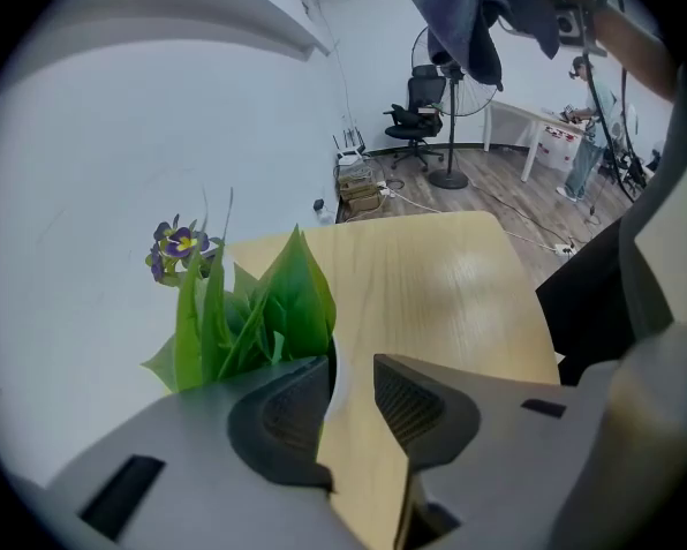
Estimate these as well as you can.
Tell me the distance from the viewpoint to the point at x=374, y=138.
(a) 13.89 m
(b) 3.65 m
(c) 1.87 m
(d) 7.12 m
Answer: (c) 1.87 m
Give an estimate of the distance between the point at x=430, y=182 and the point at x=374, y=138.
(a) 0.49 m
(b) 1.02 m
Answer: (b) 1.02 m
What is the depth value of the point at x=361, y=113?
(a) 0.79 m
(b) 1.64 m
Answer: (b) 1.64 m
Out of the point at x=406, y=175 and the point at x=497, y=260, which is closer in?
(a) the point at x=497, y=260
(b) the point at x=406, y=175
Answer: (a) the point at x=497, y=260
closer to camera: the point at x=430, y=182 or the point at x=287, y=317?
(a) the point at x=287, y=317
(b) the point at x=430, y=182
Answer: (a) the point at x=287, y=317
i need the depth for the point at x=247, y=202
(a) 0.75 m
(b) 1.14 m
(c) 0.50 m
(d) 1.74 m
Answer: (c) 0.50 m
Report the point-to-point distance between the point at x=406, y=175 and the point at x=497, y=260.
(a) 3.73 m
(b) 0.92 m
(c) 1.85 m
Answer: (c) 1.85 m
